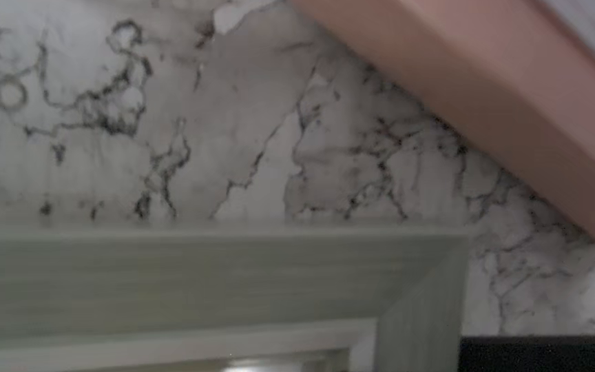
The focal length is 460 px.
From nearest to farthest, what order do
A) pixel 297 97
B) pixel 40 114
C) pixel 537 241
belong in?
pixel 40 114 < pixel 297 97 < pixel 537 241

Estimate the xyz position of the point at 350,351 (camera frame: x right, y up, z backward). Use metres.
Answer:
(0.011, -0.034, -0.100)

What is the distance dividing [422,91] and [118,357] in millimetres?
80

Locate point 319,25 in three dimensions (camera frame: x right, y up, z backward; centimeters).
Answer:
(0.3, 2.8, -9.9)

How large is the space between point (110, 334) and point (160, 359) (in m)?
0.011

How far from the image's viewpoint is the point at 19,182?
7.4 cm

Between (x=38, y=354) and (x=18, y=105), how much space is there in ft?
0.134

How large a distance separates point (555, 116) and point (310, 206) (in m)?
0.048

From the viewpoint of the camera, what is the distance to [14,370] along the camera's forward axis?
0.072 meters

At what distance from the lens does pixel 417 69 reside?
0.101m

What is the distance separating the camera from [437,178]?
115mm

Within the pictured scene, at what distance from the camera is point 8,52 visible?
73mm

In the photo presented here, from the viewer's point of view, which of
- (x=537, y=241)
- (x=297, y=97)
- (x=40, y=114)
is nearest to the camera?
(x=40, y=114)

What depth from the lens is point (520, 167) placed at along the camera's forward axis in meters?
0.119

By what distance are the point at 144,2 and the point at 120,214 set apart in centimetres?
3.4

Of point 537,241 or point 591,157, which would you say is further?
point 537,241

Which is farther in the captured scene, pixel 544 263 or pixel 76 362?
pixel 544 263

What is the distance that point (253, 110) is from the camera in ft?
0.306

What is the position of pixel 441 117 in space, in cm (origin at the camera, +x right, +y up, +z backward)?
(3.0, 1.3, -11.3)

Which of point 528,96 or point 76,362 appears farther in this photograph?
point 528,96

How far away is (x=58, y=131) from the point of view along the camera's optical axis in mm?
77

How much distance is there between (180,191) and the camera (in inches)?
3.43

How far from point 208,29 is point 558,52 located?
0.214 feet
